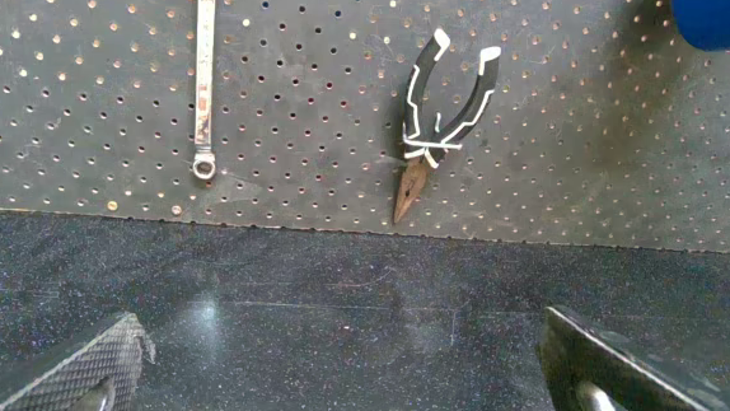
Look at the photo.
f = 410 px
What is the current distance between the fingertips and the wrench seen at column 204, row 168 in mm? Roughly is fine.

267 mm.

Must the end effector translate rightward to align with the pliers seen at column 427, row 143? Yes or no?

Yes.

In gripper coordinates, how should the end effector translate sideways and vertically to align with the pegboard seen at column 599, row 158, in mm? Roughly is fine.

223 mm right, then 69 mm down.

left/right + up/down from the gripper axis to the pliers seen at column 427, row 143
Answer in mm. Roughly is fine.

58 mm right, then 35 mm down.

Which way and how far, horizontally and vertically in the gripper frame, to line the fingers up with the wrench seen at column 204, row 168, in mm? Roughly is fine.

118 mm left, then 66 mm down.

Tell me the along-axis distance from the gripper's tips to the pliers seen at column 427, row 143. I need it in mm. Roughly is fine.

219 mm.

